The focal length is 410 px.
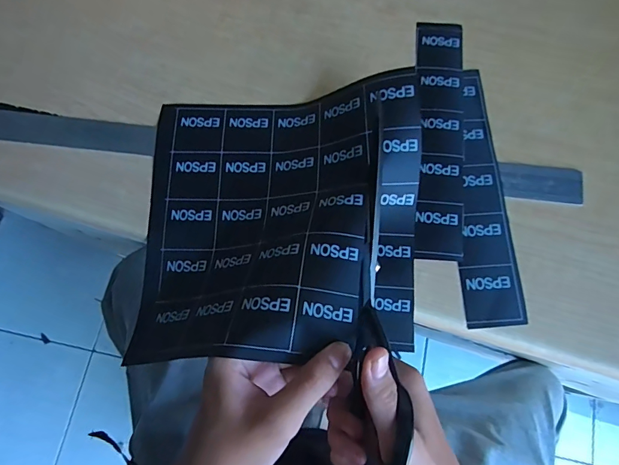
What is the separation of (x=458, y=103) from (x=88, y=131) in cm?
30.8

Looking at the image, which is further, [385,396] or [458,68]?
[458,68]

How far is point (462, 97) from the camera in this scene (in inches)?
13.53

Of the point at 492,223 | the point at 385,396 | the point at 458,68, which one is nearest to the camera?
the point at 385,396

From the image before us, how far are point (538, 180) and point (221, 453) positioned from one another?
294 millimetres

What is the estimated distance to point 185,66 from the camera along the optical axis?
0.35 meters

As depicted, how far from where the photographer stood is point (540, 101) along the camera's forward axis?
0.34m

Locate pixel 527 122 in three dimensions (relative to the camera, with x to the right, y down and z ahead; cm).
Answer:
(17.9, -9.0, 33.8)

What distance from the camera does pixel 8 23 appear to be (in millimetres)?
361

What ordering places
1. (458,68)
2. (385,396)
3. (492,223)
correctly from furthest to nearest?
(458,68)
(492,223)
(385,396)

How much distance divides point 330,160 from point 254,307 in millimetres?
125

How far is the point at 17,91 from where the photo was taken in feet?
1.15

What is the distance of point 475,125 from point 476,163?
35mm

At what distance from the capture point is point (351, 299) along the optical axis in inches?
10.35

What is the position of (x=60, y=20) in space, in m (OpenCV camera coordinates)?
(-0.219, -0.187, 0.363)

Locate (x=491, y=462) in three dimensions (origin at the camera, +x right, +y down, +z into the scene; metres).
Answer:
(0.206, 0.261, 0.468)

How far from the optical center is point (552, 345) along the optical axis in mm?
290

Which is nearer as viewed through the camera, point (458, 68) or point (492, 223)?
point (492, 223)

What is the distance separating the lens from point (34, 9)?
366 mm

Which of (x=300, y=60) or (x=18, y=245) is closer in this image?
(x=300, y=60)

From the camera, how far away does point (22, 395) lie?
43.56 inches

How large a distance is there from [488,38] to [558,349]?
0.26 metres

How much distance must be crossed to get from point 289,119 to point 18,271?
3.567 ft
